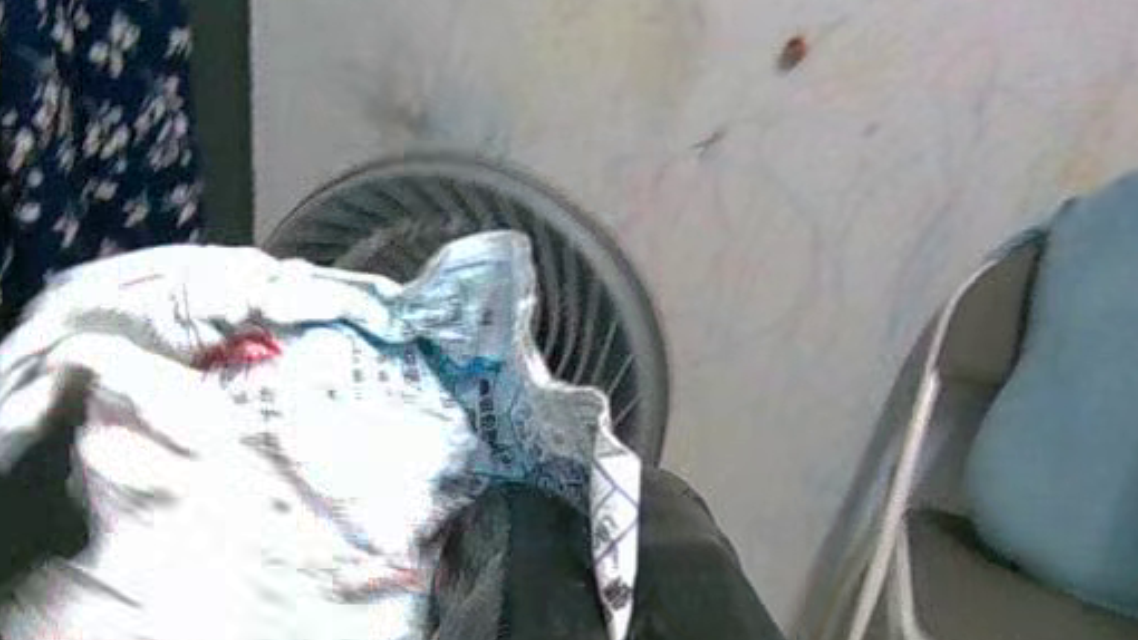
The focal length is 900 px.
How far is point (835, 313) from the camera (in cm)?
106.2
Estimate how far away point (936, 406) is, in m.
0.99
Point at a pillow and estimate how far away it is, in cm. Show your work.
Pixel: (1098, 451)
Opposite edges: (1095, 192), (1095, 603)
Size in the image = 603 − 192 = 411 px
Actual size ≈ 41.6 cm
Distance = focal length × actual size ÷ size in the image = 900 × 41.6 ÷ 411 = 91.1 cm
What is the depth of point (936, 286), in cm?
101.4
